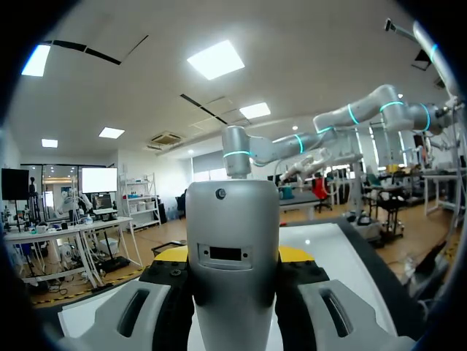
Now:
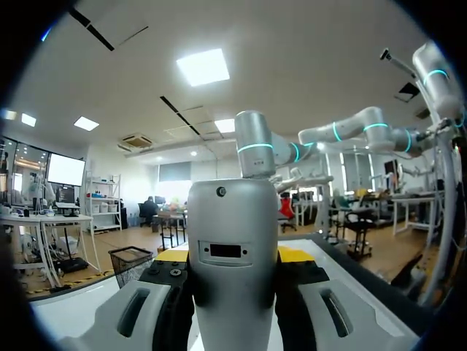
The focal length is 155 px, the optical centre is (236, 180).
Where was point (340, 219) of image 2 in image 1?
[373, 197]
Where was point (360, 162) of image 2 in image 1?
[390, 136]
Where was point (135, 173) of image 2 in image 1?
[168, 169]
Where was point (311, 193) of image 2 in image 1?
[344, 171]
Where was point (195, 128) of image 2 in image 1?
[221, 118]
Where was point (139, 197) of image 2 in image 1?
[176, 191]
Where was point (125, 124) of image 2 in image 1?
[151, 126]
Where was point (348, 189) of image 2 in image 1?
[380, 165]
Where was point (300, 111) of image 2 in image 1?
[322, 88]
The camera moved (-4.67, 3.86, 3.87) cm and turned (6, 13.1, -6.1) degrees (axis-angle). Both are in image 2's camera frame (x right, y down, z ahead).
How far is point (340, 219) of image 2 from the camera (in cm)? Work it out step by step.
Match in image 1: (373, 197)
Lens distortion: too large to triangulate
Depth ≈ 215.9 cm
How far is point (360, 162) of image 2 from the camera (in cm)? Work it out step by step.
Match in image 1: (390, 136)
Lens distortion: too large to triangulate
Depth ≈ 362.1 cm
